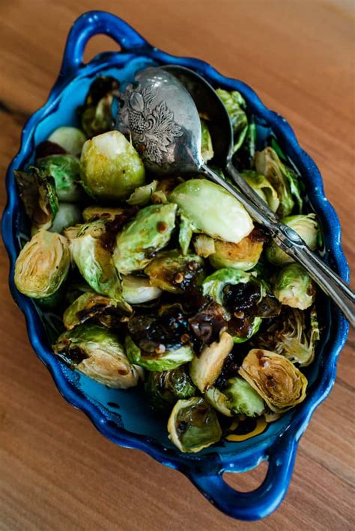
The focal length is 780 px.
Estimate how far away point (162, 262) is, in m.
0.336
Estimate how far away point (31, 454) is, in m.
0.384
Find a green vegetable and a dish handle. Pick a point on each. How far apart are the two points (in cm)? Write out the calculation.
Green vegetable: pixel (97, 356), depth ≈ 34.6 cm
Dish handle: pixel (256, 496), depth ≈ 32.0 cm
Difference across the image ≈ 8.7 cm
Depth difference = 34.6 - 32.0 = 2.6 cm
Straight-line distance = √(difference across the image² + depth difference²) = √(8.7² + 2.6²) = 9.1 cm
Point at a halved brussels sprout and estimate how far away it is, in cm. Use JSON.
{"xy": [96, 262], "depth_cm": 34.5}
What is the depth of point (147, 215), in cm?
33.3
